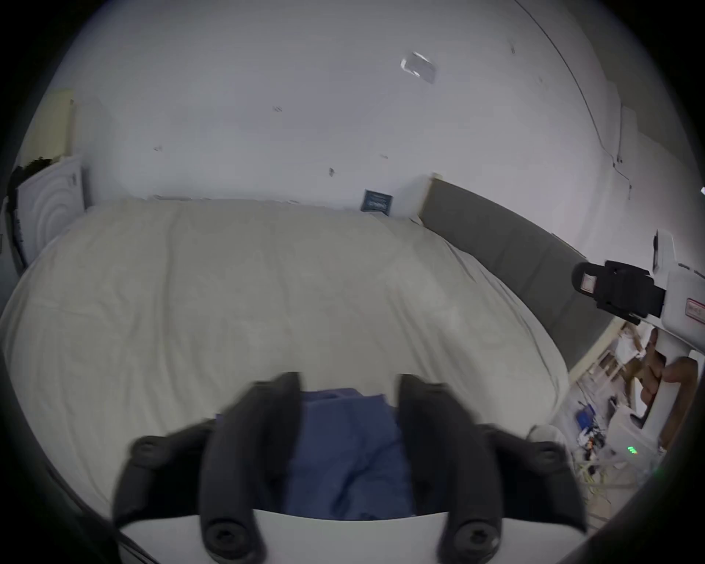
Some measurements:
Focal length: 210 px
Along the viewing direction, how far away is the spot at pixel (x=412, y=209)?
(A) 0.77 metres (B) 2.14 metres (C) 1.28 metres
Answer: C
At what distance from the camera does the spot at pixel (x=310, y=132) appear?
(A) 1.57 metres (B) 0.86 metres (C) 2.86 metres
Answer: B
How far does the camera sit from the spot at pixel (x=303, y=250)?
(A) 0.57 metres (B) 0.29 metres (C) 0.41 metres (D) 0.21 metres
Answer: A
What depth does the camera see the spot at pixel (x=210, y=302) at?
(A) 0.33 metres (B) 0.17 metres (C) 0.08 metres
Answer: A
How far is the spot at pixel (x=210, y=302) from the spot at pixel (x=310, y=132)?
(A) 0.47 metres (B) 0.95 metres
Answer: B
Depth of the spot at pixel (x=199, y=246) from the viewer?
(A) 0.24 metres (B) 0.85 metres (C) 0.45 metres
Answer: C
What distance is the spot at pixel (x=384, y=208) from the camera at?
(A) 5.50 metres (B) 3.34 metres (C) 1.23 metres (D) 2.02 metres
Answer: C
